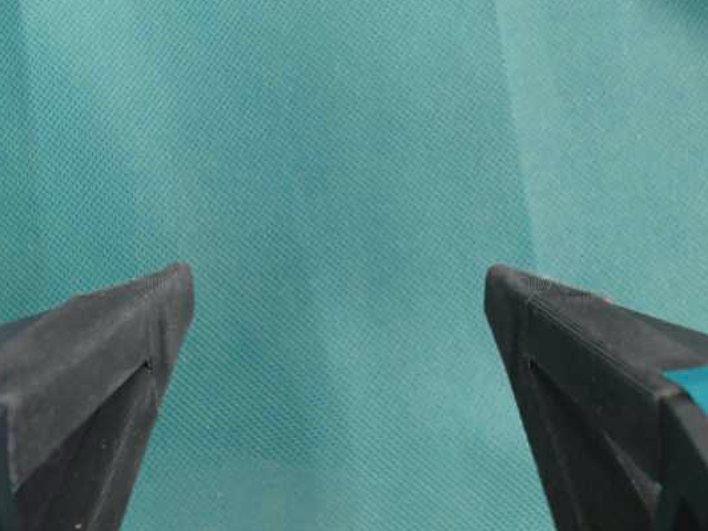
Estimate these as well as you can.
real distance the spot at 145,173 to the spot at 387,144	6.3 centimeters
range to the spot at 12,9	21.7 centimeters
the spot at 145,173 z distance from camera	21.5 centimeters
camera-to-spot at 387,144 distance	21.8 centimeters
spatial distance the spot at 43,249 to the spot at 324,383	7.9 centimeters
